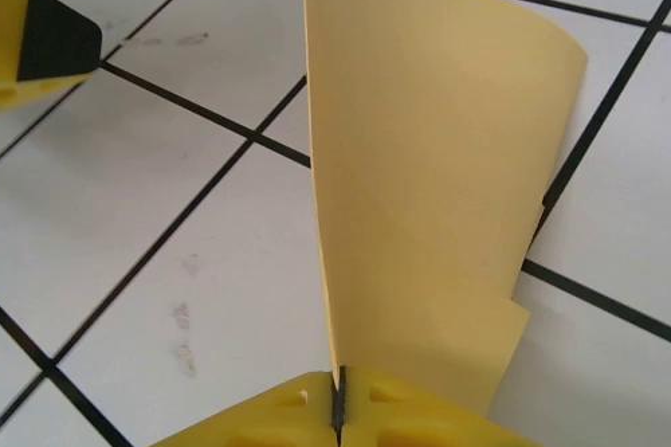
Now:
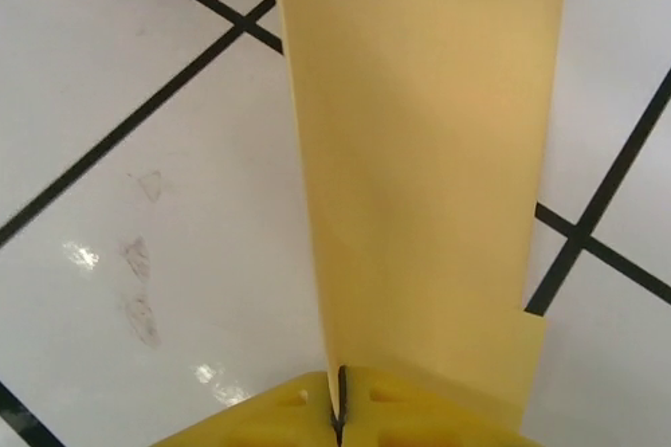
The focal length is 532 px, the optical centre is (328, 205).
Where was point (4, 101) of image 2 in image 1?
[98, 220]
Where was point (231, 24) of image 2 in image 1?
[245, 139]
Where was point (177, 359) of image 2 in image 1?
[208, 385]
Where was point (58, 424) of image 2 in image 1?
[132, 436]
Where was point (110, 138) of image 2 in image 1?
[164, 235]
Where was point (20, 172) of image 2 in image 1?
[108, 267]
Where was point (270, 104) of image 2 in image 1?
[272, 192]
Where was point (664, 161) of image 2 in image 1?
[594, 185]
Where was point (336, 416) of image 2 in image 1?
on the gripper
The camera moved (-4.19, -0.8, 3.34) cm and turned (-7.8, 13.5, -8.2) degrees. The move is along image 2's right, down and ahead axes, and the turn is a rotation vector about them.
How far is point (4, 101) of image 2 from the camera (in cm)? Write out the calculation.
In image 1: (98, 220)
Lens distortion: small
Corrected for the turn = (98, 220) rotated by (7.8, -13.5, 8.2) degrees = (-69, 96)
Parallax in x = -69 − 4 = -73 px
Pixels from centre = -69 − 328 = -397 px
Depth = (focal length × move right − pixels from centre × move ahead) ÷ parallax = (532 × (-4.19) − (-397) × 3.34) ÷ (-73) = (-2229.08 − (-1325.98)) ÷ (-73) = -903.1 ÷ (-73) = 12.4 cm
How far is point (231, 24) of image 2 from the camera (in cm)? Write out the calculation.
In image 1: (245, 139)
Lens distortion: small
Corrected for the turn = (245, 139) rotated by (7.8, -13.5, 8.2) degrees = (122, 35)
Parallax in x = 122 − 231 = -109 px
Pixels from centre = 122 − 328 = -206 px
Depth = (focal length × move right − pixels from centre × move ahead) ÷ parallax = (532 × (-4.19) − (-206) × 3.34) ÷ (-109) = (-2229.08 − (-688.04)) ÷ (-109) = -1541.04 ÷ (-109) = 14.1 cm
